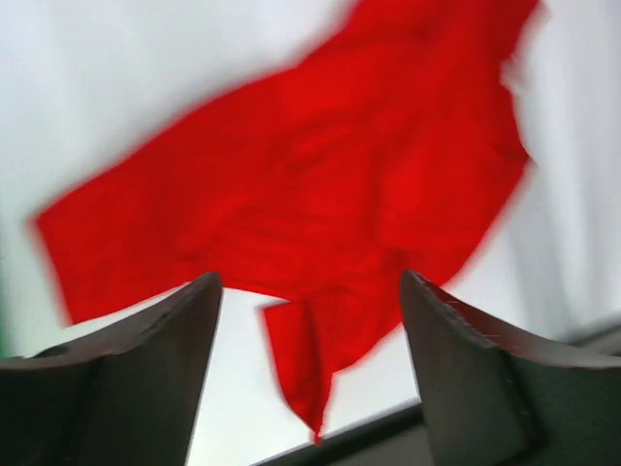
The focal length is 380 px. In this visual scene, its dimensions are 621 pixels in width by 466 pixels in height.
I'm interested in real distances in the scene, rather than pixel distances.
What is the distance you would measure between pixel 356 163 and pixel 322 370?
0.216 meters

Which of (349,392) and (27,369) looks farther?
(349,392)

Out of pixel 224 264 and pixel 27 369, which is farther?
pixel 224 264

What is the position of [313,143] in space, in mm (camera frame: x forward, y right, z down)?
(370, 2, -86)

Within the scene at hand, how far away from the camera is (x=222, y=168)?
35.1 centimetres

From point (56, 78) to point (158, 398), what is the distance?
0.338 metres

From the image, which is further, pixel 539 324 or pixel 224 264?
pixel 539 324

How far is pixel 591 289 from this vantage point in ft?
1.556

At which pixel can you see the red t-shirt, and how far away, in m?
(320, 165), 0.375 m

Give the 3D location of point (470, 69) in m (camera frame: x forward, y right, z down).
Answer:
(0.400, 0.170, -0.173)

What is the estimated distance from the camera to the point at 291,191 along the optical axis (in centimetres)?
37.0

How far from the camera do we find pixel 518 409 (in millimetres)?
64

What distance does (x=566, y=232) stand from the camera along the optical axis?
0.457 m

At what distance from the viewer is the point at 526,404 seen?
0.062 m

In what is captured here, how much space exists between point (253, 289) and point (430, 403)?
27.9 cm

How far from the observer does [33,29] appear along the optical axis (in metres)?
0.312

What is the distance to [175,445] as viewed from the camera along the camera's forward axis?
100 mm

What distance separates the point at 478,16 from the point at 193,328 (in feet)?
1.428
